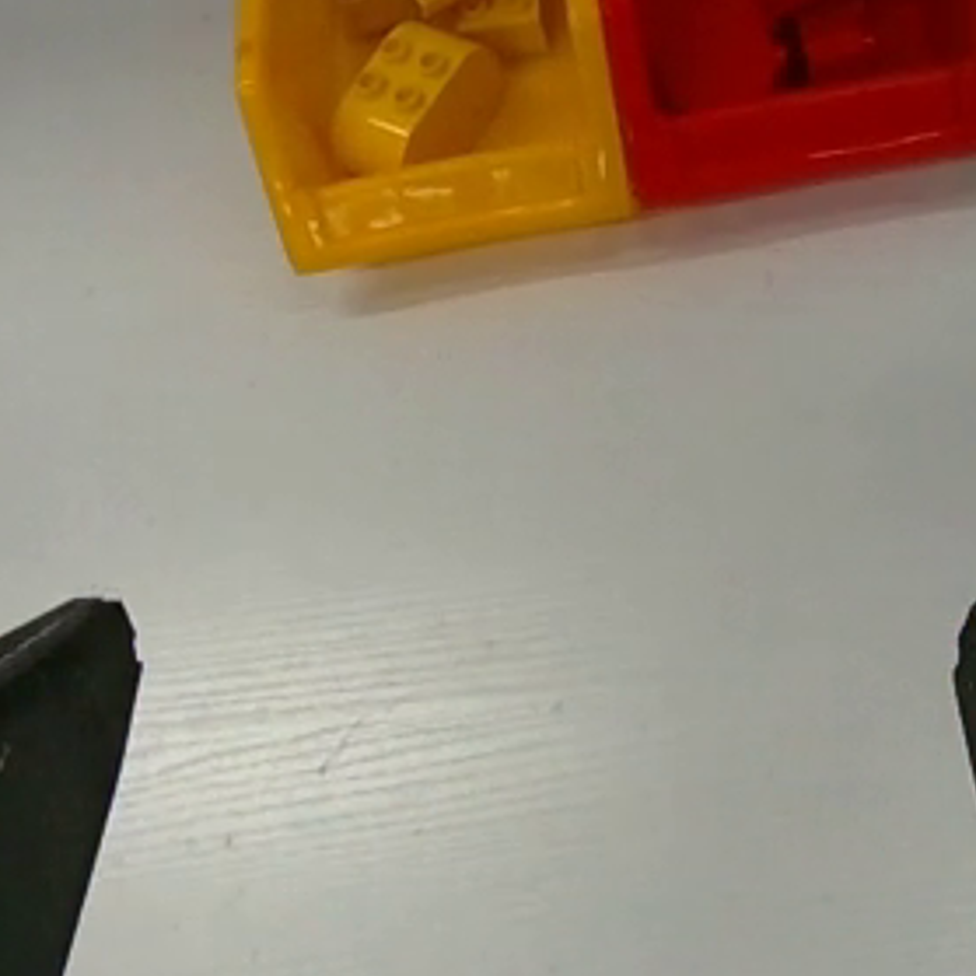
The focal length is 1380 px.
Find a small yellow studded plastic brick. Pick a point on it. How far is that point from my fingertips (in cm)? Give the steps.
Where the fingertips would meet: pixel (537, 632), depth ≈ 14.9 cm
Small yellow studded plastic brick: pixel (421, 96), depth ≈ 47.4 cm
Forward = object depth - fingertip depth = 47.4 - 14.9 = 32.5 cm
Right of the fingertips ≈ -4.0 cm
Down from the fingertips ≈ -13.8 cm
Straight-line distance = √(forward² + right² + down²) = √(32.5² + (-4.0)² + (-13.8)²) = 35.5 cm
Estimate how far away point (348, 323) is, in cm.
48.9
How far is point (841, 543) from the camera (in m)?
0.417
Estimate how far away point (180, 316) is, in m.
0.506
